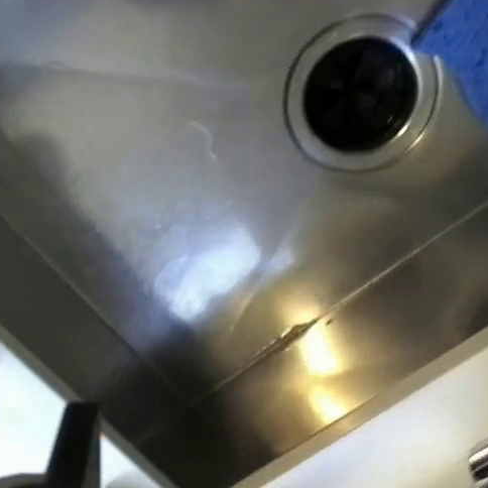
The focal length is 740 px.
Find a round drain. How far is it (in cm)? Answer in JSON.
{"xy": [361, 82], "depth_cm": 56.7}
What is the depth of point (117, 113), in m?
0.574
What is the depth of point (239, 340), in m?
0.671
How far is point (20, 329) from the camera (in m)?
0.523
